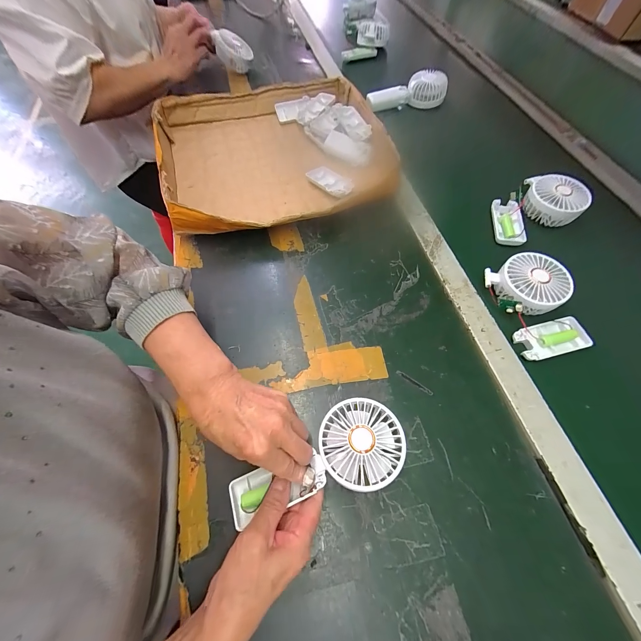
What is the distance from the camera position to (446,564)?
0.27m

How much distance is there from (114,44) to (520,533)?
3.392 feet

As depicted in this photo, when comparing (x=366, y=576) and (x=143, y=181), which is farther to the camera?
(x=143, y=181)

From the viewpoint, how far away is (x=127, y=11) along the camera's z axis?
1.768 feet

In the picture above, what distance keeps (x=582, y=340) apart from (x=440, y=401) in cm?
21.8

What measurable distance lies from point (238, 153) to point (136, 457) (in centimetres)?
54.5

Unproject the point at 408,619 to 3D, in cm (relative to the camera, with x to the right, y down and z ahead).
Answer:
(8.1, 27.7, 25.1)

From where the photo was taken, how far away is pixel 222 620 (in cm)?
19.4

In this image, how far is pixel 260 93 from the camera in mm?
586

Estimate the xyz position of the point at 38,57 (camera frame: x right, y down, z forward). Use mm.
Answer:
(-470, -439, 450)

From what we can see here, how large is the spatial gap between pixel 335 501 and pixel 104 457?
0.724 ft

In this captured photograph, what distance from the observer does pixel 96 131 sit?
629 millimetres

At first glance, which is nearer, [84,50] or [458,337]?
[458,337]

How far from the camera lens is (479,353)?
364 mm

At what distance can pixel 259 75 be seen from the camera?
0.69m

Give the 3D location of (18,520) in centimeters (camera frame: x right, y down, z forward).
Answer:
(-17.9, 11.9, 16.0)

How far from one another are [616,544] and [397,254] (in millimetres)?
406

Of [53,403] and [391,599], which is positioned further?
[391,599]

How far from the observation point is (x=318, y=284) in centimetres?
41.9

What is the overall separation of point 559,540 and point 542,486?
0.156 feet

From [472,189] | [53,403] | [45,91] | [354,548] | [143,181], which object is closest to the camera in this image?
[53,403]

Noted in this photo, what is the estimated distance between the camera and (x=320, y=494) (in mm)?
272

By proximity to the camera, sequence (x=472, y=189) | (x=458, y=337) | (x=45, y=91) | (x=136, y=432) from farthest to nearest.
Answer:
(x=472, y=189) → (x=45, y=91) → (x=458, y=337) → (x=136, y=432)
